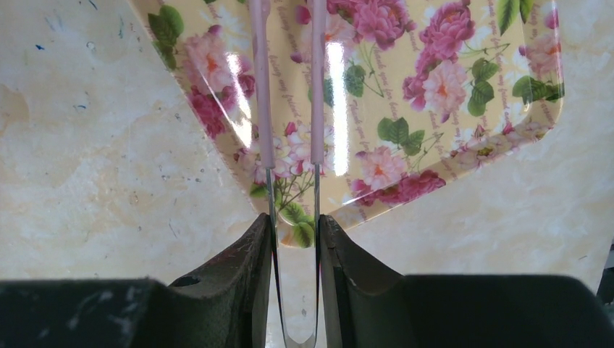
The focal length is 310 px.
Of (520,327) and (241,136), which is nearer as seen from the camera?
(520,327)

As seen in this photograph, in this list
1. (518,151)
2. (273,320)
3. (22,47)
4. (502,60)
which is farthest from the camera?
(273,320)

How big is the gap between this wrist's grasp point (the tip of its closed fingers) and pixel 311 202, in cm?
7.2

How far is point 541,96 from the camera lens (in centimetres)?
20.9

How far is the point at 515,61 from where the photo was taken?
0.202 metres

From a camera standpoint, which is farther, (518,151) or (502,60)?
(518,151)

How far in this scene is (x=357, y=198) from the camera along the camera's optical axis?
0.224 metres

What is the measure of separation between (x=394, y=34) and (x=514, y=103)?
0.101 meters

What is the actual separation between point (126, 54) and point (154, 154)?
5.9cm

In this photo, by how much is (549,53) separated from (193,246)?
10.49 inches

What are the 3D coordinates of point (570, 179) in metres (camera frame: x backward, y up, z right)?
(-0.247, -0.003, 0.211)

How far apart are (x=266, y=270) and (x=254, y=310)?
2.7cm

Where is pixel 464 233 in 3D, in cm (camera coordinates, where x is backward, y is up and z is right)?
(-25.3, -4.6, 12.8)

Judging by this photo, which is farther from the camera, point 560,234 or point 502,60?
point 560,234

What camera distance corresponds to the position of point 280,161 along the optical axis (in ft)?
0.675

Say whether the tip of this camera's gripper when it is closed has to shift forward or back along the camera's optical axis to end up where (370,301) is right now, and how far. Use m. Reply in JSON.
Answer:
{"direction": "back", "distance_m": 0.105}

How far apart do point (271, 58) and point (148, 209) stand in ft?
0.420

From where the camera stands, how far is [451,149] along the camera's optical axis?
220 millimetres

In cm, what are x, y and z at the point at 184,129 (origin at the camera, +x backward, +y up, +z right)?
(-19.3, 2.9, -7.6)

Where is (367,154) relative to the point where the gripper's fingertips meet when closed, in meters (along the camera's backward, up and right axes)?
(-0.063, 0.035, 0.045)

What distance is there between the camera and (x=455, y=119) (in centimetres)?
21.1

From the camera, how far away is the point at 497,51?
0.198 meters

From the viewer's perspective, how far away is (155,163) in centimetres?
19.9

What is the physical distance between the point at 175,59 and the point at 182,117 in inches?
1.40

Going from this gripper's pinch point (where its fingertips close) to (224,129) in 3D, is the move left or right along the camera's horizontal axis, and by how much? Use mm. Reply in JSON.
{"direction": "left", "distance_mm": 46}

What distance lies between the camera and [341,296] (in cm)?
7.1

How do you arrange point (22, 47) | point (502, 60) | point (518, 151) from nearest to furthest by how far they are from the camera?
point (22, 47) < point (502, 60) < point (518, 151)
